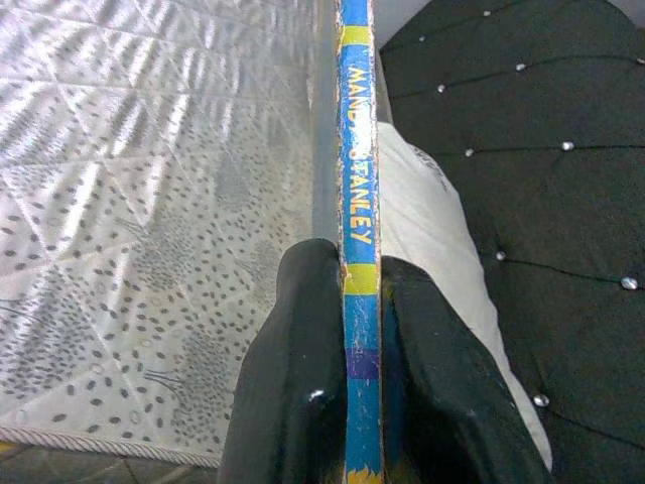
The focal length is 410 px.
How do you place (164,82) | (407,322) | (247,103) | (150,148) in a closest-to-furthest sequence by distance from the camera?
1. (407,322)
2. (150,148)
3. (164,82)
4. (247,103)

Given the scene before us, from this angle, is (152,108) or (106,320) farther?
(152,108)

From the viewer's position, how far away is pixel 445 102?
1.094 metres

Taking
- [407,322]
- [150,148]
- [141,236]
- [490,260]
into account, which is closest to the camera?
[407,322]

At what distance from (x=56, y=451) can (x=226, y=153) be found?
425 mm

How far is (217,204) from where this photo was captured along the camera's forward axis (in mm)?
557

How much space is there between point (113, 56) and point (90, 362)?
1.314ft

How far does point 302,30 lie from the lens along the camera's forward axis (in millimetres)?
1055

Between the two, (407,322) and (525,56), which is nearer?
(407,322)

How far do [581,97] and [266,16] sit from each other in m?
0.700

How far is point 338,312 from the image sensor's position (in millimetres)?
73

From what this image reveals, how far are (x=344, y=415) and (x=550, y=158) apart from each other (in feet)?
2.957

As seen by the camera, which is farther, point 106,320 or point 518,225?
point 518,225

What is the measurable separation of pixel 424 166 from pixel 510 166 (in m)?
0.227

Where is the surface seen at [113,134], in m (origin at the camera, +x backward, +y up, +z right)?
(-0.481, 0.127, -0.252)

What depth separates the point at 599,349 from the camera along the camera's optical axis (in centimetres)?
63.7

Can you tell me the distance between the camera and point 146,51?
1.937ft

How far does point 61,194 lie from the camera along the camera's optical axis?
405mm

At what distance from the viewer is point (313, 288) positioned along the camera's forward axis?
0.077 m

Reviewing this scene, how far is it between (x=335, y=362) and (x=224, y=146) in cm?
60.5

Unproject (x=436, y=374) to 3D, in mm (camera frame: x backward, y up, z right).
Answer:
(-60, -19, 16)

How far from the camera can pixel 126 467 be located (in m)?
0.353

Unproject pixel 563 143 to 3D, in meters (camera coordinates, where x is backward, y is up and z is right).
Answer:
(-0.814, 0.196, 0.471)
